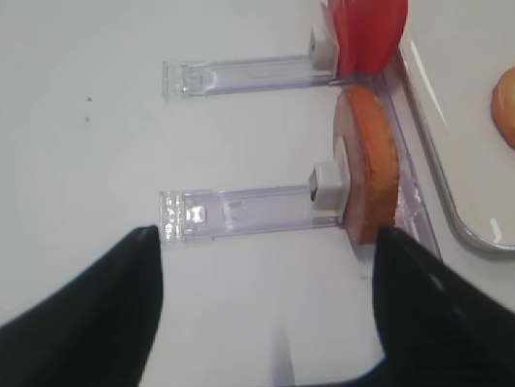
Input: Compute the distance along the gripper's forward axis from the finger tips to the tray @ (492, 5). (Unit: cm) Tell me briefly.
Output: The tray @ (492, 5): 36.3cm.
Input: What move in the plane perpendicular to the gripper's axis makes the tool tip face the tray @ (492, 5) head-on in cm? Tell me briefly.
Output: You'd go 21.7cm right and 1.7cm up.
